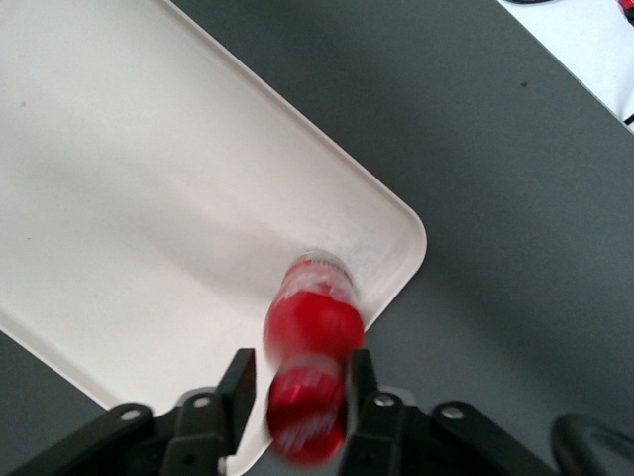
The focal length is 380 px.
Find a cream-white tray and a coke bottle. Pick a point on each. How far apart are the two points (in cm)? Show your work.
Cream-white tray: pixel (149, 198), depth ~ 29.0 cm
Coke bottle: pixel (312, 317), depth ~ 17.4 cm
Offset across the image ~ 14.4 cm
Depth offset = 29.0 - 17.4 = 11.6 cm
Total distance = sqrt(offset across the image**2 + depth offset**2) = sqrt(14.4**2 + 11.6**2) = 18.5 cm
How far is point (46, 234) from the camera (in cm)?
28.6
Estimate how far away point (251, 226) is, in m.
0.297
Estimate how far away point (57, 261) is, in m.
0.287
